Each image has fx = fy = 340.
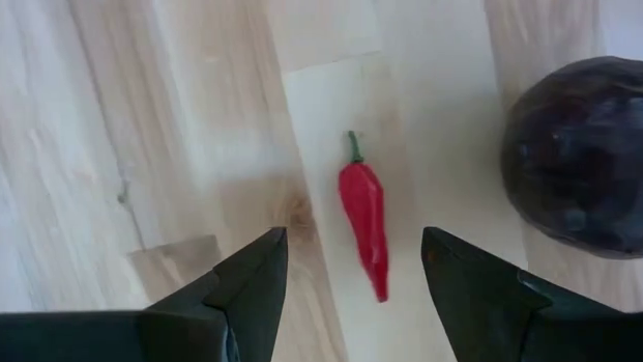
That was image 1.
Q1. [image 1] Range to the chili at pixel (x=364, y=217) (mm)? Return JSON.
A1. {"value_mm": 136}

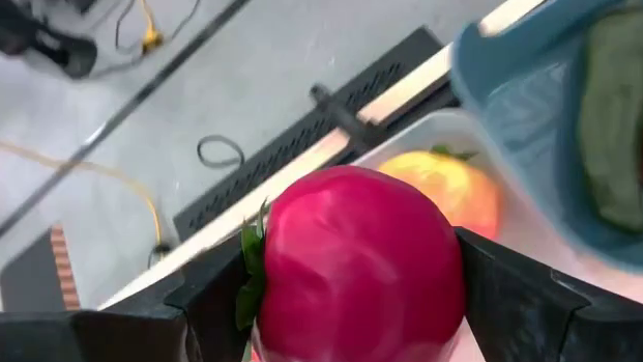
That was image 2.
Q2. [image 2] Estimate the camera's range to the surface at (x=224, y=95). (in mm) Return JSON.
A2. {"value_mm": 1386}

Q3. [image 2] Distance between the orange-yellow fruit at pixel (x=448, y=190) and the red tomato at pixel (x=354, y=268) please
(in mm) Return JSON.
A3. {"value_mm": 102}

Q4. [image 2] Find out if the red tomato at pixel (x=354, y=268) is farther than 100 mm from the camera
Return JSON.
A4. {"value": false}

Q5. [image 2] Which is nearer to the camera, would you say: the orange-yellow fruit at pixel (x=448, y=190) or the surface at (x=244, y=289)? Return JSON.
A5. {"value": "surface at (x=244, y=289)"}

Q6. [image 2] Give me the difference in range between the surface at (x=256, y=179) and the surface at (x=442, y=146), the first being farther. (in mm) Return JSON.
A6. {"value_mm": 423}

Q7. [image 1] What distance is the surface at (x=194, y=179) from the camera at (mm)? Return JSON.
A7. {"value_mm": 142}

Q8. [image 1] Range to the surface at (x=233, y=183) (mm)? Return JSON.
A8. {"value_mm": 142}

